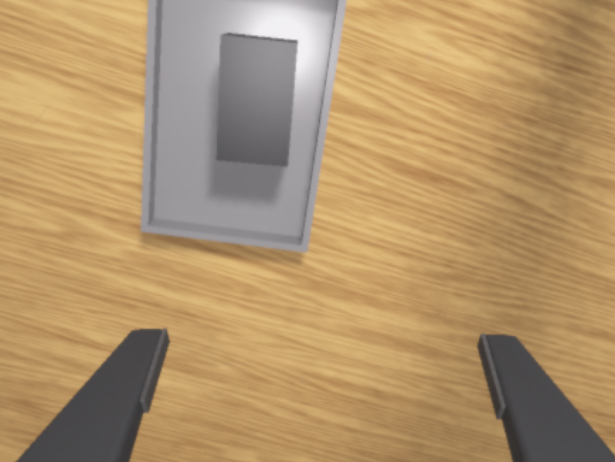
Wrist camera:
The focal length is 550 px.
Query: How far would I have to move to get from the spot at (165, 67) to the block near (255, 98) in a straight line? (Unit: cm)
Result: 7.6 centimetres.
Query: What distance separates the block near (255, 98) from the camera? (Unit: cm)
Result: 34.1 centimetres.
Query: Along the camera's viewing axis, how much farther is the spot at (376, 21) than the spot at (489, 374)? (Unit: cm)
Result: 25.1 centimetres.
